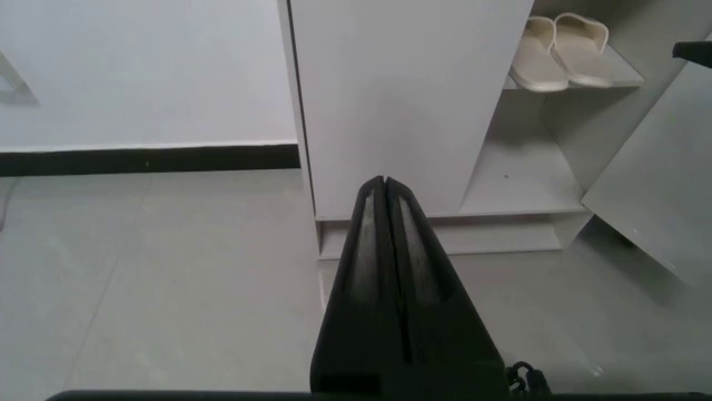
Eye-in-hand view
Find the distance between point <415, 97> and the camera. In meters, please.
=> 0.40m.
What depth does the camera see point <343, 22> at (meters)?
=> 0.33m.
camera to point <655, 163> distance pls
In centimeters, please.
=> 45cm.
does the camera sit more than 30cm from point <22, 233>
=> Yes.
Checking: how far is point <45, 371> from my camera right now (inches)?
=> 22in.
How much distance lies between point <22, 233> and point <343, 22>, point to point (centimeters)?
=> 74cm.
